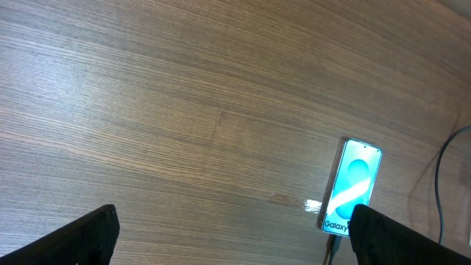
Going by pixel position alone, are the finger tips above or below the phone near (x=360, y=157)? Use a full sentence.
In the frame, the finger tips are below the phone near (x=360, y=157).

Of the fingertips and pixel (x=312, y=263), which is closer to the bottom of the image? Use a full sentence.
Pixel (x=312, y=263) is closer to the bottom edge than the fingertips.

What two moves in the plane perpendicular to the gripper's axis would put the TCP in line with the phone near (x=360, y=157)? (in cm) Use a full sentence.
The in-plane displacement from the gripper axis to the phone near (x=360, y=157) amounts to 19.3 centimetres right and 12.3 centimetres down.

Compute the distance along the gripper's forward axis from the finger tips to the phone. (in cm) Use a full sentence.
In the pointing direction, the distance still to close between the jaws and the phone is 24.2 centimetres.

